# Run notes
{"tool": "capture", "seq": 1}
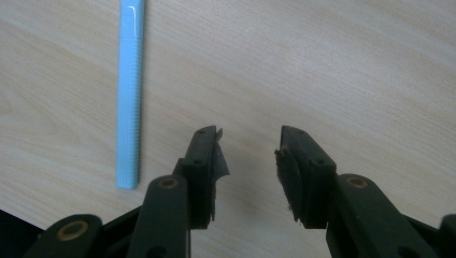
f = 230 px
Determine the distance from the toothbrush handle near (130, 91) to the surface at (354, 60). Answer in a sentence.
The surface at (354, 60) lies at a distance from the toothbrush handle near (130, 91) of about 13.0 centimetres.
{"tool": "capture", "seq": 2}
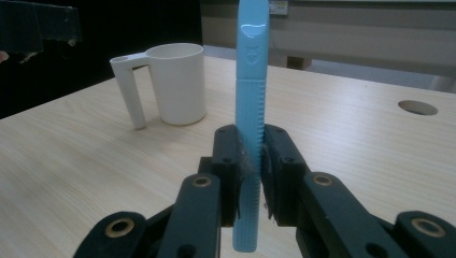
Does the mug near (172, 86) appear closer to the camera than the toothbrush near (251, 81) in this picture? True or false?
False.
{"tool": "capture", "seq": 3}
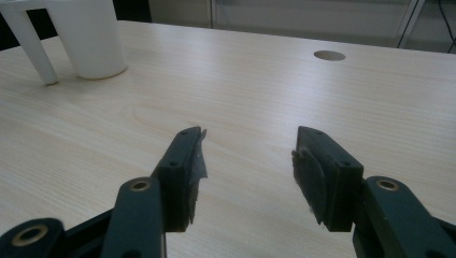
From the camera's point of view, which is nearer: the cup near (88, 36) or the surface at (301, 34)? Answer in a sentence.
The cup near (88, 36) and the surface at (301, 34) differ in depth, and the closer of them is the cup near (88, 36).
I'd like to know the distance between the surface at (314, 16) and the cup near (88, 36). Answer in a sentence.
A string stretched from the surface at (314, 16) to the cup near (88, 36) would measure 153.0 centimetres.
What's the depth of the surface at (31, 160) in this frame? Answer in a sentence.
By my estimate, the surface at (31, 160) is 19.3 centimetres from the camera.
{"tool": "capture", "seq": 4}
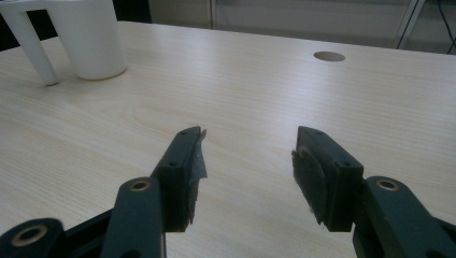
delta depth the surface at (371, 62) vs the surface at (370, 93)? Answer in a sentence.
The surface at (371, 62) is more remote from the camera than the surface at (370, 93) by 8.1 centimetres.
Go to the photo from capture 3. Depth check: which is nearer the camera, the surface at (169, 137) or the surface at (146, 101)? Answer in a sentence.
Comparing the surface at (169, 137) with the surface at (146, 101), the nearer to the camera is the surface at (169, 137).
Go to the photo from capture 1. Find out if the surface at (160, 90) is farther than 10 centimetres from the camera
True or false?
True.
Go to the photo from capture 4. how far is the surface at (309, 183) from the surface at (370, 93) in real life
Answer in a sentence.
distance from the surface at (370, 93) to the surface at (309, 183) is roughly 24.9 centimetres
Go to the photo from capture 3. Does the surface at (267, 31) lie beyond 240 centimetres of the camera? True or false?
False.
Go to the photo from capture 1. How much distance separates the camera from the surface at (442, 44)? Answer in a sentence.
The scene depth at the surface at (442, 44) is 12.7 centimetres.
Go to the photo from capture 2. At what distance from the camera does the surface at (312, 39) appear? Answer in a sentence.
Looking through the camera, the surface at (312, 39) is about 160.0 centimetres away.
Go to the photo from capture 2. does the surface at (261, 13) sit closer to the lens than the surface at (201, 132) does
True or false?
True.
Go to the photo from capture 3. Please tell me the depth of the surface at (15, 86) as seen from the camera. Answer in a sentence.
The surface at (15, 86) is at a depth of 30.7 centimetres.
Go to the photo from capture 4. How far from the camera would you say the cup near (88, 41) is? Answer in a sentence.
The cup near (88, 41) appears at a camera distance of 28.6 centimetres.
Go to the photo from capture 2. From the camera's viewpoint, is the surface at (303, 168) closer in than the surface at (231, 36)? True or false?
True.
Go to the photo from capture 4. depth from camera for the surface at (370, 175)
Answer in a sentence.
Looking through the camera, the surface at (370, 175) is about 17.7 centimetres away.
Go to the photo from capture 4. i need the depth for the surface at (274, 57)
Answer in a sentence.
In camera coordinates, the surface at (274, 57) has a depth of 38.2 centimetres.
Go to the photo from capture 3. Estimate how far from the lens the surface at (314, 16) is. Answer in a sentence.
The depth of the surface at (314, 16) is 148.7 centimetres.
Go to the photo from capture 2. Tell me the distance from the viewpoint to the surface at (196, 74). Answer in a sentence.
The surface at (196, 74) appears at a camera distance of 29.9 centimetres.
